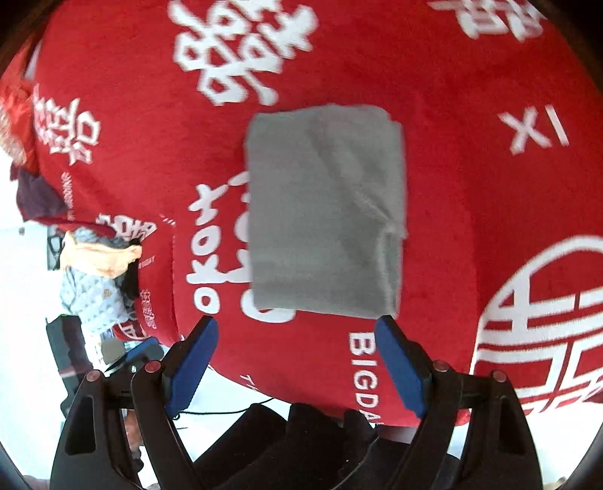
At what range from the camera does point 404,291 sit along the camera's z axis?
24.1 centimetres

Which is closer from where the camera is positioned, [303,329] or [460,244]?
[460,244]

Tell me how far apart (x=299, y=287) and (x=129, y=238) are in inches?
38.61

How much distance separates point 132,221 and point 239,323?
66.4 centimetres

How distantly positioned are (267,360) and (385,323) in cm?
32.9

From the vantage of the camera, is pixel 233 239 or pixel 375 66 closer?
pixel 375 66

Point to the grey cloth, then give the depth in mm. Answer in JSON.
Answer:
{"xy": [324, 211], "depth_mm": 254}

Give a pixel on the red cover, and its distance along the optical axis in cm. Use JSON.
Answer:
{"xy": [471, 189], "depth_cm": 21.0}

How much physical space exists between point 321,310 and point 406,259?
0.113m

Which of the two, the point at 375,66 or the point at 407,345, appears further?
the point at 375,66

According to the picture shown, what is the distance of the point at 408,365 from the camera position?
0.248 feet

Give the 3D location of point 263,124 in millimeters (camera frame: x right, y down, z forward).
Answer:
(-50, -204, 314)

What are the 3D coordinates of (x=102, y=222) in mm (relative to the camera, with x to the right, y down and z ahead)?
(-777, -140, 683)

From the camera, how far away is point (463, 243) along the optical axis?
0.215m

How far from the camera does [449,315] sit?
21.5 centimetres

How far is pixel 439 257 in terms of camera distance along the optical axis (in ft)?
0.736

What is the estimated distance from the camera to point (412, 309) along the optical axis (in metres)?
0.235

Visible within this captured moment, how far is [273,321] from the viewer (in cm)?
36.0

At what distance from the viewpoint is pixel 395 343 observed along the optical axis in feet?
0.290
